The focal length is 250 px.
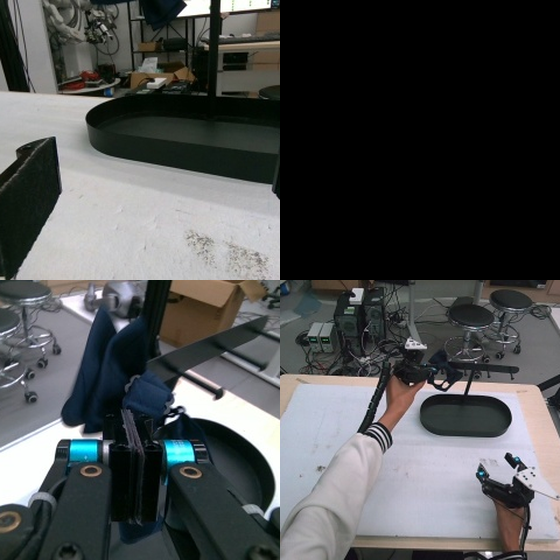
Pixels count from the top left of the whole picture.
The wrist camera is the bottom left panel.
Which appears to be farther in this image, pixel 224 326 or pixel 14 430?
pixel 224 326

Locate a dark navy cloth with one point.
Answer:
[118,368]

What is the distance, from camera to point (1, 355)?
1365 millimetres

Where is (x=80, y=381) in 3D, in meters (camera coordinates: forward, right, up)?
(0.142, -0.035, 0.022)

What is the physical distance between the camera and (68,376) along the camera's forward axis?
1535 mm

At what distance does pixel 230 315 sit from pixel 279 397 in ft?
2.050

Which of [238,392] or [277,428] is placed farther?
[238,392]

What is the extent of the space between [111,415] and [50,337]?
1.695m

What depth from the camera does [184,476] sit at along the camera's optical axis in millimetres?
73

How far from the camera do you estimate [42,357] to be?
1.621 metres

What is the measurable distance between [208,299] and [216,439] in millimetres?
1518

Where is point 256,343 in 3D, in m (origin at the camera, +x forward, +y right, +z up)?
(2.329, 0.973, 0.653)

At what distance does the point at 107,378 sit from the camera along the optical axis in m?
0.136

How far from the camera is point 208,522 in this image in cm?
5.7

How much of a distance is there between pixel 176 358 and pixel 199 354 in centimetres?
3.2

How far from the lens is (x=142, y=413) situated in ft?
0.444

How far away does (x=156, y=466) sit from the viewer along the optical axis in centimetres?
8.4

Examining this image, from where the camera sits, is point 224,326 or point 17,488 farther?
point 224,326
